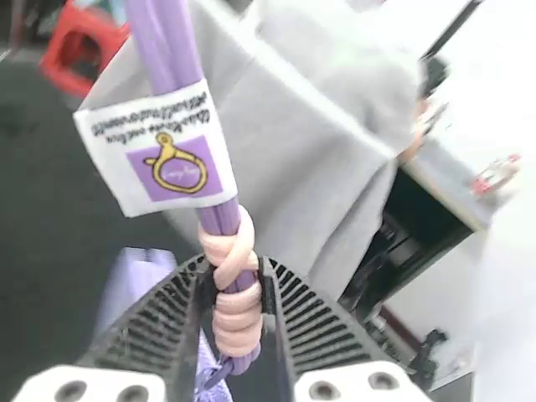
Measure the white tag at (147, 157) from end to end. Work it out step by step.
Actual size ≈ 3.3 cm
Edge pixels: (99, 170), (224, 138)
Size in pixels = √((224 - 99)² + (170 - 138)²) = 129 px
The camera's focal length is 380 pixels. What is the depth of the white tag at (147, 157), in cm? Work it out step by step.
Distance = focal length · actual size / size in pixels = 380 · 3.3 / 129 = 9.7 cm
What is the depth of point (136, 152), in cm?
9.5
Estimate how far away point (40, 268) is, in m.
0.405
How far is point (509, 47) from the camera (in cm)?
155.2
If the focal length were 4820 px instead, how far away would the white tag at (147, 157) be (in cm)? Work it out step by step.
Distance = focal length · actual size / size in pixels = 4820 · 3.3 / 129 = 123.3 cm
